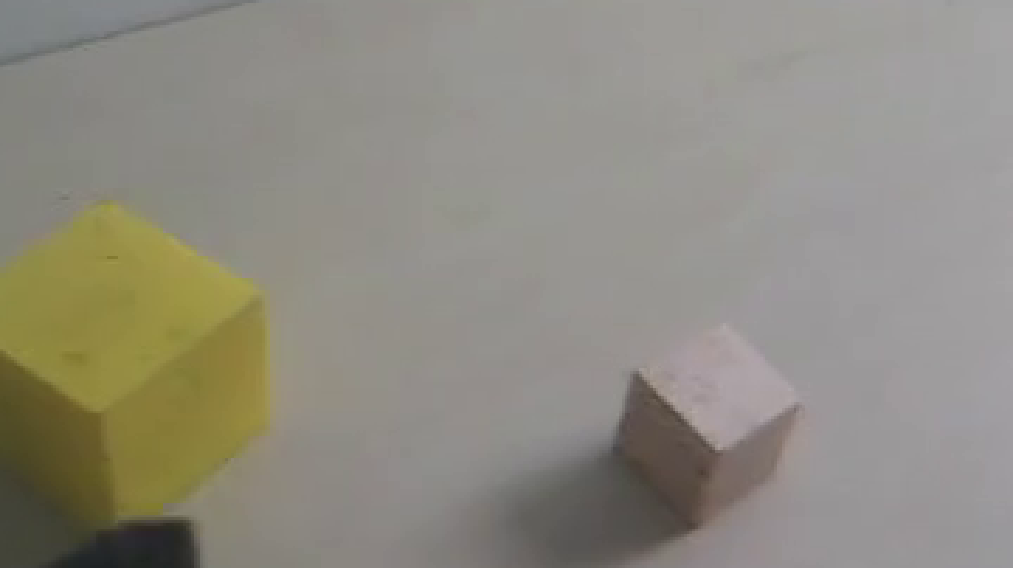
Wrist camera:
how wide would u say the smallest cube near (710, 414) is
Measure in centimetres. 5.3 centimetres
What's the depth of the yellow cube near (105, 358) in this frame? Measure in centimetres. 36.7 centimetres
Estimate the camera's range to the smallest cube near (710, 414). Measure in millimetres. 420 millimetres
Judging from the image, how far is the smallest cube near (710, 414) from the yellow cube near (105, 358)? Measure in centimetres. 17.1 centimetres
